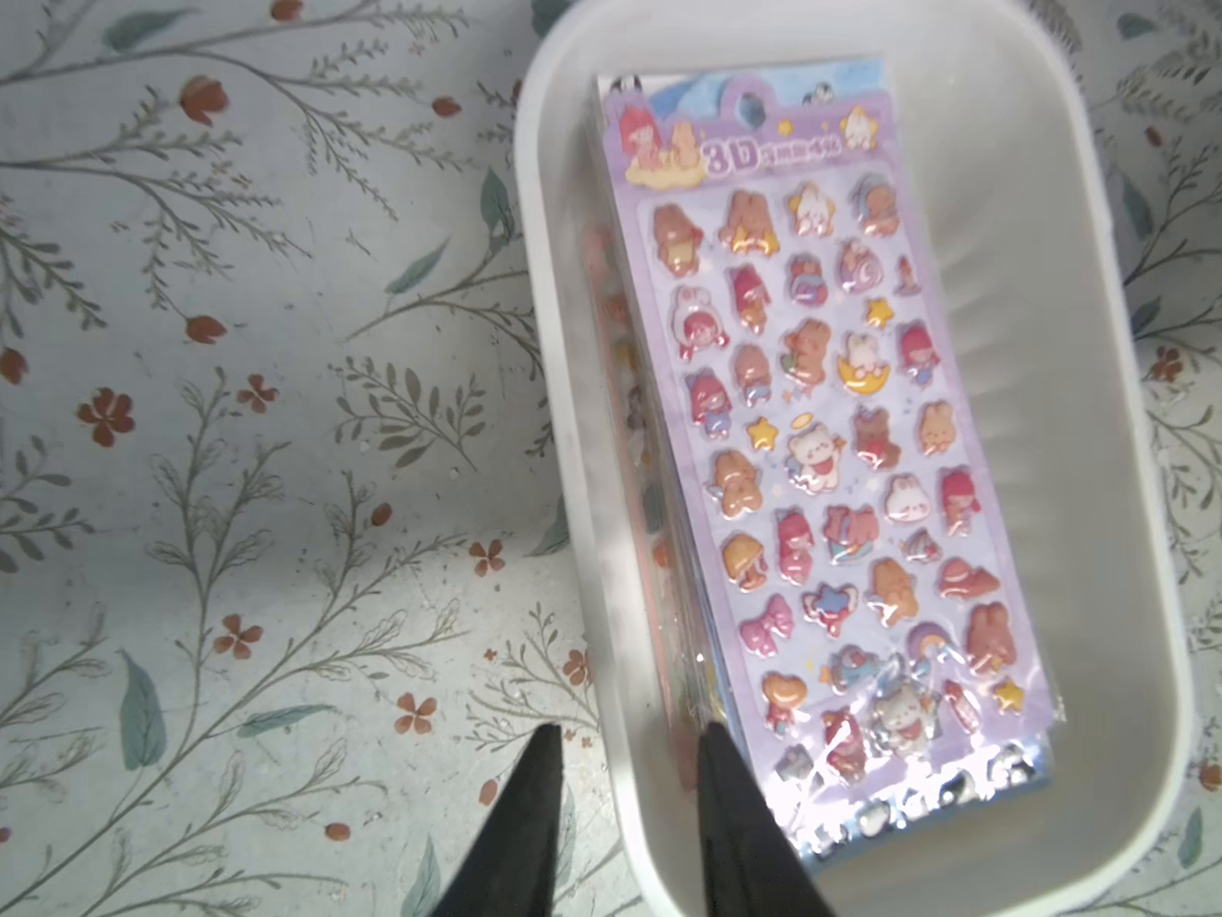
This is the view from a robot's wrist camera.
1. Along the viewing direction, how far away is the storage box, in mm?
156 mm
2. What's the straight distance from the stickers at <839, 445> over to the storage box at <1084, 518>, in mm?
81 mm
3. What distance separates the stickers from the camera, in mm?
148 mm
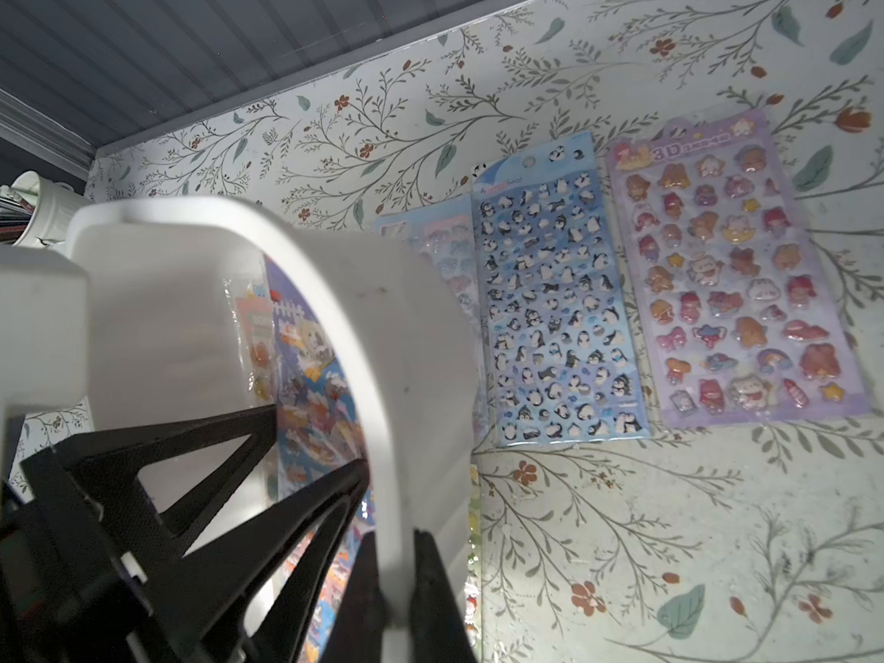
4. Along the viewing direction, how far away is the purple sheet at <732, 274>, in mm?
250 mm
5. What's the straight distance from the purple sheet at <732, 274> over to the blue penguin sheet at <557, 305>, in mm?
106 mm
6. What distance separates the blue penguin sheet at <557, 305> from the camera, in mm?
291 mm
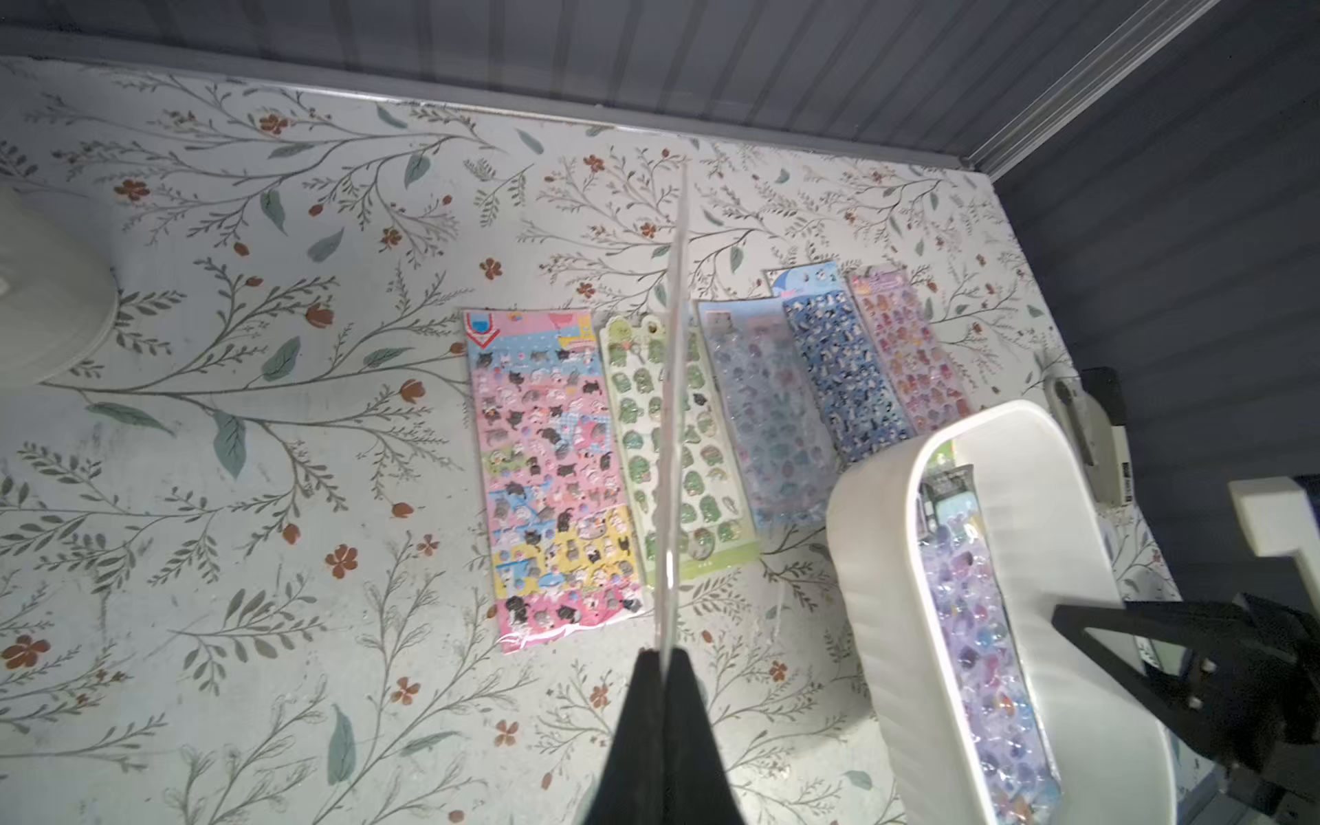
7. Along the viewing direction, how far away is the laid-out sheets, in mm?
328 mm
